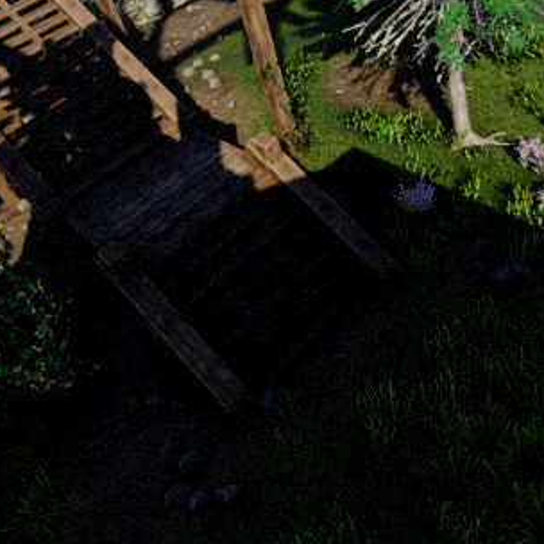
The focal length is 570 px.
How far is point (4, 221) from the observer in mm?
14795

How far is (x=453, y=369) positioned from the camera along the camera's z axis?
6855 mm

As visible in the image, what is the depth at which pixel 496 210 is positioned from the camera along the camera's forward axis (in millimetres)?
9523

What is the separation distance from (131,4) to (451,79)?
45.3 feet

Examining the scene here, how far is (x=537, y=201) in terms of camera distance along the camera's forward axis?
957 cm

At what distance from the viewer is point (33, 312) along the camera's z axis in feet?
29.9

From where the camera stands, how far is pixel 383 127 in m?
11.4

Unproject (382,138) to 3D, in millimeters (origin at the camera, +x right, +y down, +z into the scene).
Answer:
(2187, -2691, 11029)

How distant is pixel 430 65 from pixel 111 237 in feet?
28.9

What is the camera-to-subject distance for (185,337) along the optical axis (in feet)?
26.9

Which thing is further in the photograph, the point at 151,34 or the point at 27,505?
the point at 151,34

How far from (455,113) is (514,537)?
7962mm

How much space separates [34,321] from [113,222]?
196cm

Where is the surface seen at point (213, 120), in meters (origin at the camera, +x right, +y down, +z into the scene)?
(-1.37, -3.66, 13.33)

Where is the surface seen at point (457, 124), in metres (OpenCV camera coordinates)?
(3.68, -2.98, 10.96)

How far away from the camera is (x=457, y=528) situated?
5.24 m

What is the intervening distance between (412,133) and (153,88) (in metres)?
5.38

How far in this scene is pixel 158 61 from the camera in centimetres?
1664

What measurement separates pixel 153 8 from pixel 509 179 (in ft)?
50.1
